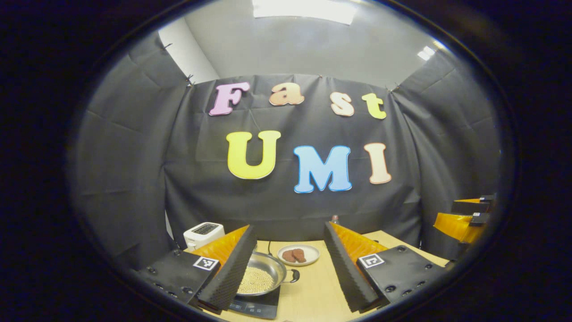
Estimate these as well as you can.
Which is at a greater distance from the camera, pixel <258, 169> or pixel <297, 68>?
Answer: Pixel <297, 68>
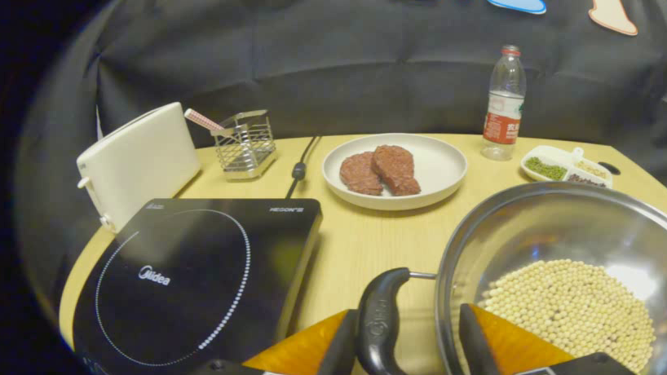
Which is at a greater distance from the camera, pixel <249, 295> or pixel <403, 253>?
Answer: Pixel <403, 253>
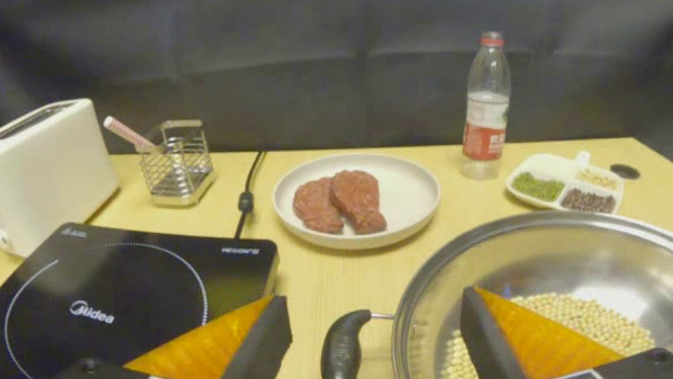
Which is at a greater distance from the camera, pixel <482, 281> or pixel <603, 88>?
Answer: Pixel <603, 88>
